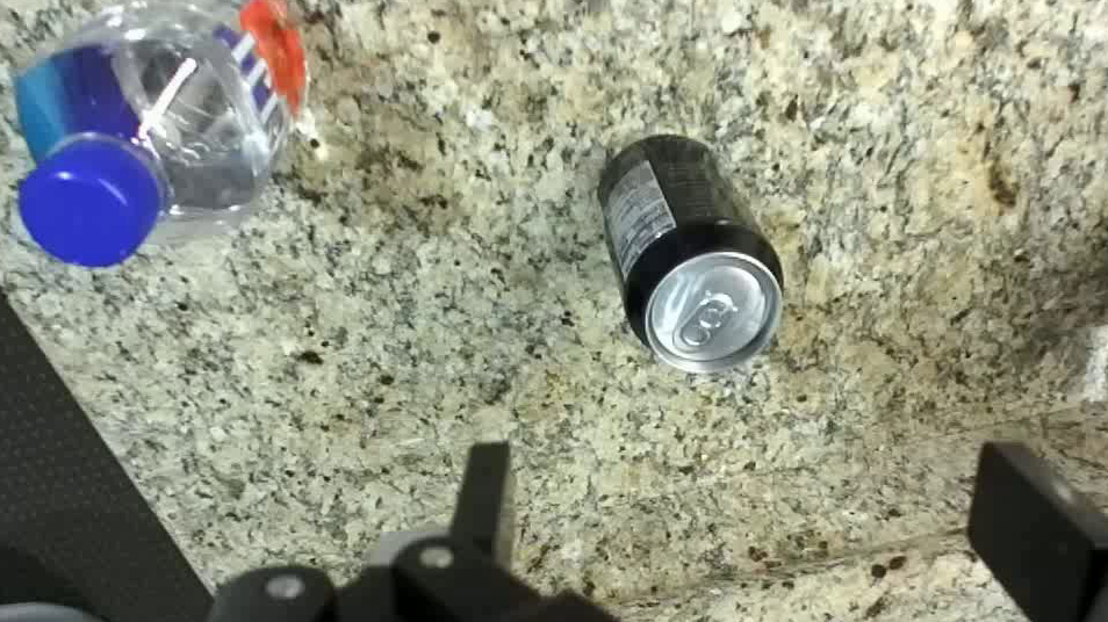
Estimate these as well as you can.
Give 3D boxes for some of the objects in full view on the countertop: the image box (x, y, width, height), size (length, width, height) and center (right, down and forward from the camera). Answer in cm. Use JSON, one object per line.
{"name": "black cylindrical container", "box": [598, 136, 185, 237], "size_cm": [6.0, 5.9, 12.1], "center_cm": [5.4, -3.4, 38.1]}

